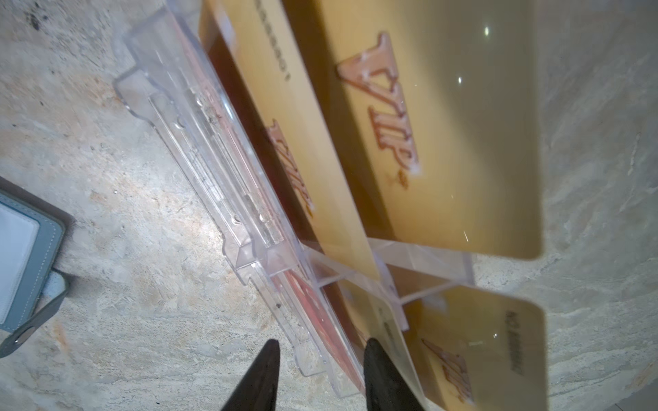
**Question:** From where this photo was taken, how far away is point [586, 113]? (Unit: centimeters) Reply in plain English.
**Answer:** Measured from the camera, point [586, 113] is 14.8cm away.

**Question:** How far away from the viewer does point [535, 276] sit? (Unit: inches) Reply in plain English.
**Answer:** The camera is separated from point [535, 276] by 7.6in.

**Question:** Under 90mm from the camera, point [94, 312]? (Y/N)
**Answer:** N

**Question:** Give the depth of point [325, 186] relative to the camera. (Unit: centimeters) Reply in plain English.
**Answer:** Seen from the camera, point [325, 186] lies at a depth of 6.4cm.

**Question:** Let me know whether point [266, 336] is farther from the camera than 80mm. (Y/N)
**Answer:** Y

